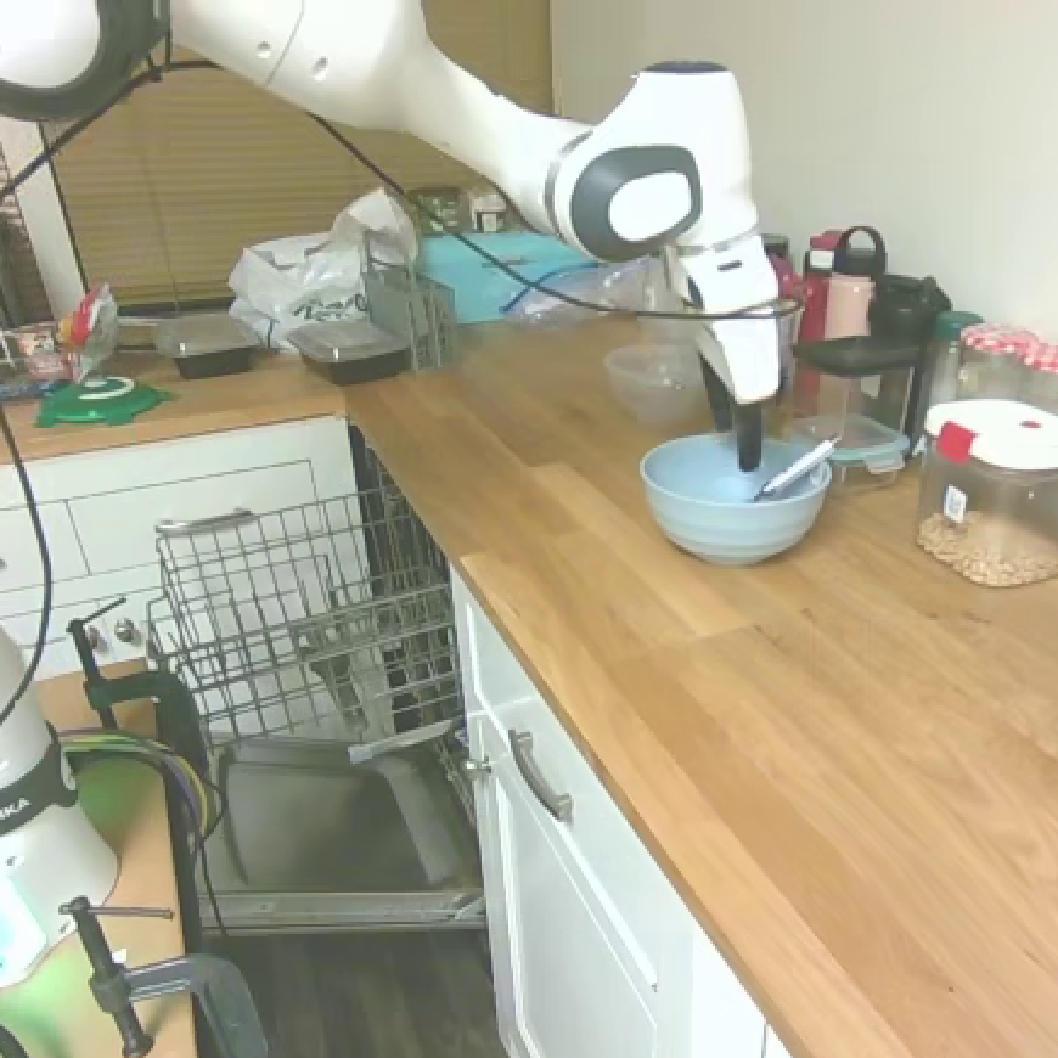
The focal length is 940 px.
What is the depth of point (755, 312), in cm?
77.8
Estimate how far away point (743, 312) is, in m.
0.779
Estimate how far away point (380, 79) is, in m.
0.607
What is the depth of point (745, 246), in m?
0.789
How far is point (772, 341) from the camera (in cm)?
78.2
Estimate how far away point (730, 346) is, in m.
0.778
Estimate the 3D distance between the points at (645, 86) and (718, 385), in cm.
29.9
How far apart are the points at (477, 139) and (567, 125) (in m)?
0.076
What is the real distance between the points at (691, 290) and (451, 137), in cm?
22.5
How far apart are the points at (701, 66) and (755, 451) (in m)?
0.326
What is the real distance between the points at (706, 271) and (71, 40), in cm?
46.0
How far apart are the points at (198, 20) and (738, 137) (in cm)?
38.7
